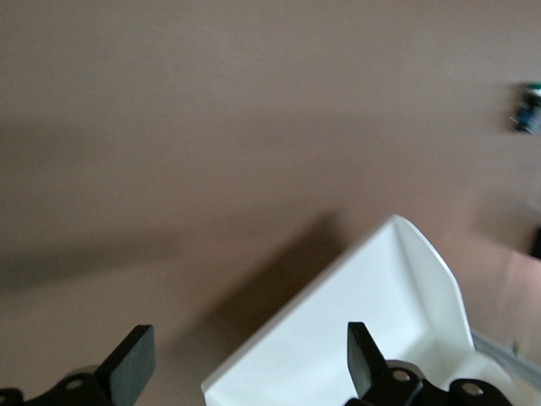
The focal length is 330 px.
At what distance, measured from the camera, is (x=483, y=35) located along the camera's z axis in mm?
457

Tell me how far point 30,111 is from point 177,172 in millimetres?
117

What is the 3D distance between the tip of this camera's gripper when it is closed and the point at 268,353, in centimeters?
16.8

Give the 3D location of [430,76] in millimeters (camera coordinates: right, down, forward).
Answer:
(208, -172, 429)

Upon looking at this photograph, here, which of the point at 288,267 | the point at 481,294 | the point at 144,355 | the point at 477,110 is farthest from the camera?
the point at 481,294

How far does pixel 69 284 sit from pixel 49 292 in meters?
0.016

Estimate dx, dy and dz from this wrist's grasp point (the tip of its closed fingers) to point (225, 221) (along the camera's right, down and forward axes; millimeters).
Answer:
(-39, -47, 176)

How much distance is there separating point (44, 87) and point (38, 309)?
0.598 ft

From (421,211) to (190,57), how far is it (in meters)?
0.397

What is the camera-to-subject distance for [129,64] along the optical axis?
0.258 m

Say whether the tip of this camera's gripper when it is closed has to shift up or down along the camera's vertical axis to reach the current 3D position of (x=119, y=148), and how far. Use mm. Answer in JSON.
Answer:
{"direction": "up", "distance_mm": 111}

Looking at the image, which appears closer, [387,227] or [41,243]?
[41,243]

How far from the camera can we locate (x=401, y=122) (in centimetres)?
42.5

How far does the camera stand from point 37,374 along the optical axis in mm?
291

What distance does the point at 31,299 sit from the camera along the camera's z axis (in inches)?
10.68

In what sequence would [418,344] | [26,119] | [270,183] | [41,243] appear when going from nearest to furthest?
[26,119]
[41,243]
[270,183]
[418,344]

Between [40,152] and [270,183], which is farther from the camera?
[270,183]

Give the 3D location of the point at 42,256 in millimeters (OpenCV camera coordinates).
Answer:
(-189, 41, 267)

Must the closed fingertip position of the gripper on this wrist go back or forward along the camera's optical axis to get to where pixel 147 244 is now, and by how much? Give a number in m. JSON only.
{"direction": "forward", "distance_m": 0.143}

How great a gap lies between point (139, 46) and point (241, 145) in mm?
120

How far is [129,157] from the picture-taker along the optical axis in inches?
10.94

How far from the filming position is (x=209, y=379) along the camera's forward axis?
292mm

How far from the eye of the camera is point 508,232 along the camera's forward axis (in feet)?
2.213

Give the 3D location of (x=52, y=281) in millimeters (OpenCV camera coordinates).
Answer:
(-187, 63, 275)

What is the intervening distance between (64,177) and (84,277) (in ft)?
0.296

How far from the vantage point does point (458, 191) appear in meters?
0.537

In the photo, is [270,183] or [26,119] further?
[270,183]
